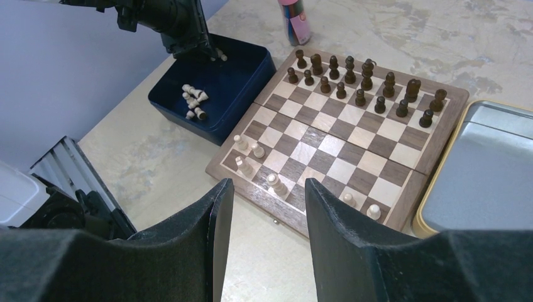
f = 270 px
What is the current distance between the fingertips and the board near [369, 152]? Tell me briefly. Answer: I estimate 26.1 cm.
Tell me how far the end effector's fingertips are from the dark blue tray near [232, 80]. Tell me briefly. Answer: Close to 43.2 cm.
